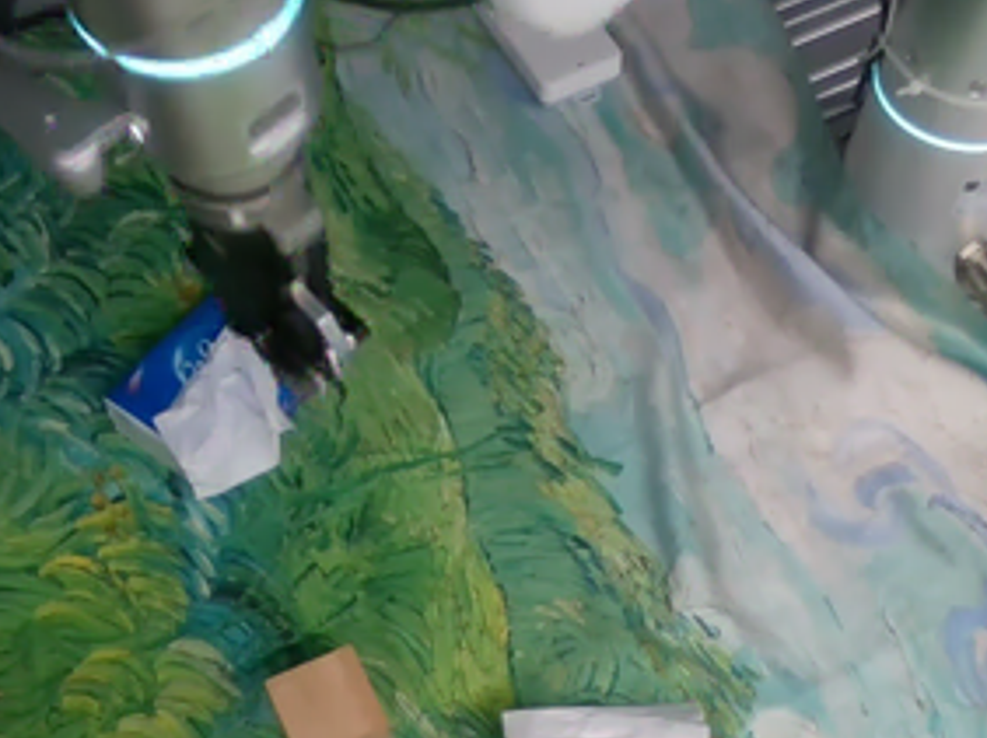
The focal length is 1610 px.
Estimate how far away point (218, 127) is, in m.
0.704
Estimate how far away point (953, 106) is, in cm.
104.9
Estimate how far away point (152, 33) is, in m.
0.649
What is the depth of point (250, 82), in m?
0.692
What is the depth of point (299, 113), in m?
0.729
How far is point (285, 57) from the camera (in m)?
0.699
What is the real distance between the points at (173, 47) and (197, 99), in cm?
3.9
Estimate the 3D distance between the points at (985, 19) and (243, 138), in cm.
50.2
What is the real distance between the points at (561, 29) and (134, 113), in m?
0.197
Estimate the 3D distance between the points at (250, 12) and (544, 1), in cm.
12.6
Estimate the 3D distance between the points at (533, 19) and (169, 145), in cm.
18.4
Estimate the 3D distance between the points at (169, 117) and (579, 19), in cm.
18.6
